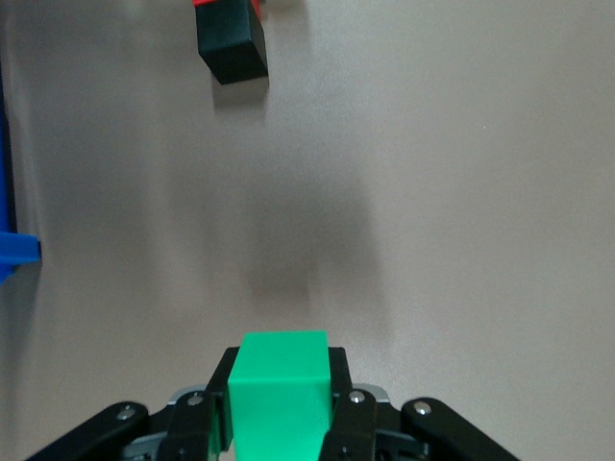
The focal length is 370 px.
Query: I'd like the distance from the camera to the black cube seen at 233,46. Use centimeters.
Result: 22.0
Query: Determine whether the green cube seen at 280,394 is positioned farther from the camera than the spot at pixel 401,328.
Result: No
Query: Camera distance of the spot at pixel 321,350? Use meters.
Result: 0.144
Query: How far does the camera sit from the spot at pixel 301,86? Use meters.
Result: 0.255
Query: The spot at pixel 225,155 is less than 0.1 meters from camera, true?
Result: No
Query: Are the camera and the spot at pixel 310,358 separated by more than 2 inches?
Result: Yes
